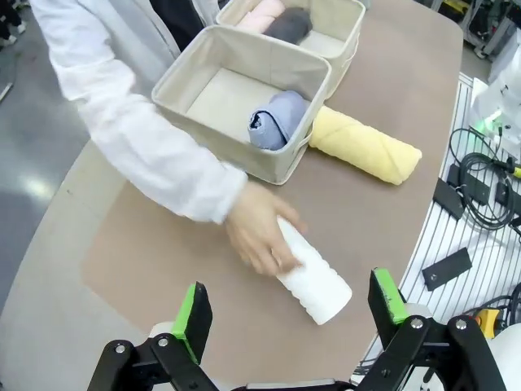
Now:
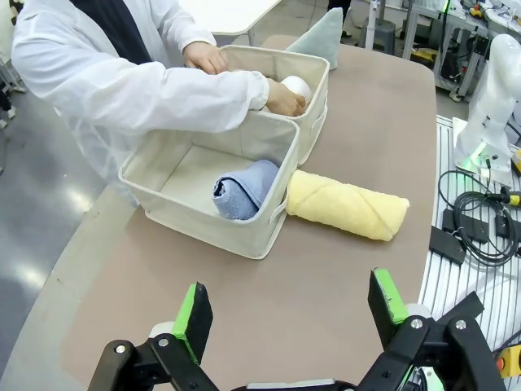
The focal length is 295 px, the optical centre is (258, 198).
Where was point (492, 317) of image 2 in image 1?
[477, 276]
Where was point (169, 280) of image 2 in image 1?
hidden
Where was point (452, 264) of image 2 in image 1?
[450, 217]
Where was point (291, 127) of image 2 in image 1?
[323, 65]
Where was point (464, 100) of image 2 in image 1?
[488, 58]
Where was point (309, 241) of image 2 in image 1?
[326, 173]
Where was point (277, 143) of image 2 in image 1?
[306, 77]
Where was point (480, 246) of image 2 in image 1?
[479, 207]
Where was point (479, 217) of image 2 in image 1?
[483, 180]
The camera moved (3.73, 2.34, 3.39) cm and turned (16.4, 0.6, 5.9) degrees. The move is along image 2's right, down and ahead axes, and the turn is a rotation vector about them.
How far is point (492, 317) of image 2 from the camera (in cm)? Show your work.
Match in image 1: (477, 276)
Lens distortion: too large to triangulate
Depth by eye ≈ 51.7 cm
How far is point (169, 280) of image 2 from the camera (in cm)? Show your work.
Match in image 1: hidden, so can't triangulate
Depth by eye ≈ 51.6 cm
